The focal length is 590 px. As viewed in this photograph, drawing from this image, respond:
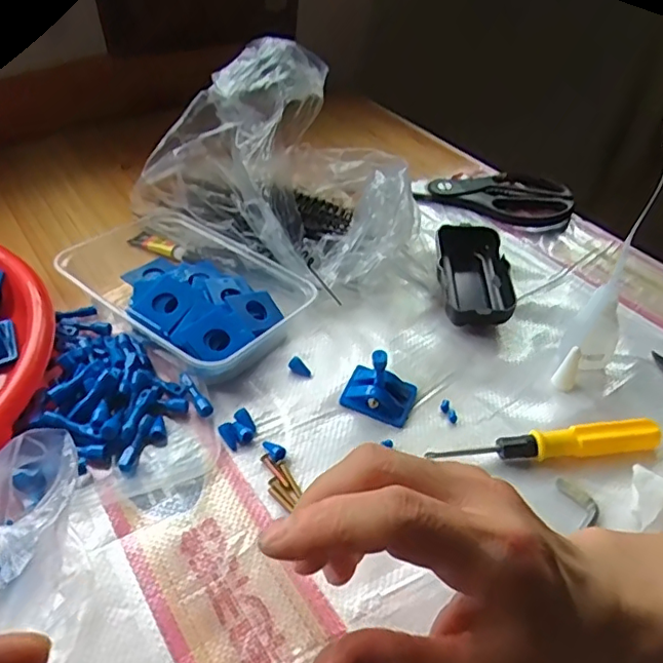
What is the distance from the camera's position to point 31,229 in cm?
54.1

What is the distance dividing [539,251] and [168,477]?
1.252 ft

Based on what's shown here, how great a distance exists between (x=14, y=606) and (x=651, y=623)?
27.1cm

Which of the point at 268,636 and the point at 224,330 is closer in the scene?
the point at 268,636

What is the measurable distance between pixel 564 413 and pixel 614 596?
0.587 feet

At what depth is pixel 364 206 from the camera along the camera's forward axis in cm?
46.1

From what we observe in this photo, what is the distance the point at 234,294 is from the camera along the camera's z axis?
1.463ft

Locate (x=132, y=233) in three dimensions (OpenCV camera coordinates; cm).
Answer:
(-17.9, -8.8, 53.3)

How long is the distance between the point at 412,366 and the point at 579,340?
0.119 meters

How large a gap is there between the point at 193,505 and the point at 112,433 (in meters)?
0.065

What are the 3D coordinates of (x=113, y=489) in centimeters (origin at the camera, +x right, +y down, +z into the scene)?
(-12.6, 9.1, 34.2)

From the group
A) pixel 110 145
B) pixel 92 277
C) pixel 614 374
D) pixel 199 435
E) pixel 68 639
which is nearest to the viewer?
pixel 68 639

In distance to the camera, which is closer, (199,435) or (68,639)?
(68,639)

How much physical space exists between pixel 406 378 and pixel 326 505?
9.18 inches

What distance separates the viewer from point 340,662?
18.3 centimetres

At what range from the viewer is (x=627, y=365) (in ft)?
1.421

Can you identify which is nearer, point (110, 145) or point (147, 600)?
point (147, 600)

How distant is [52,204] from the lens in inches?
22.70

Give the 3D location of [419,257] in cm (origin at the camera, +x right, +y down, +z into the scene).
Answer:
(7.4, -6.3, 49.8)

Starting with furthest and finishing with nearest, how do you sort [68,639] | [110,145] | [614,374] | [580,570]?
[110,145] → [614,374] → [68,639] → [580,570]

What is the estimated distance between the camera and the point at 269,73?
455 millimetres

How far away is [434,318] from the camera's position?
45.5 cm

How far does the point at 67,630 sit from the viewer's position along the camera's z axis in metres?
0.275
